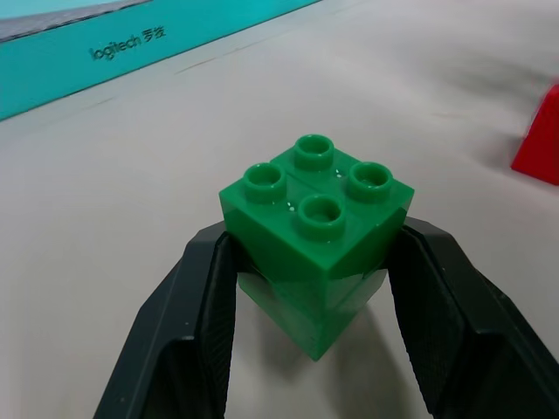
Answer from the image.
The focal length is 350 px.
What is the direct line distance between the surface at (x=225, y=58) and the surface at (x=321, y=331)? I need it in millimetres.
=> 240 millimetres
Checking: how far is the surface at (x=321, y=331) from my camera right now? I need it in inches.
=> 3.2 inches
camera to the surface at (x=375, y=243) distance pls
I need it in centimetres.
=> 7.6 centimetres
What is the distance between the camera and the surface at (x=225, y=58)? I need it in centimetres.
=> 26.5 centimetres
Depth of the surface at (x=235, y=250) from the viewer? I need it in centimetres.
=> 9.1 centimetres
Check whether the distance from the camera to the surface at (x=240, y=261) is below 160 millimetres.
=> yes
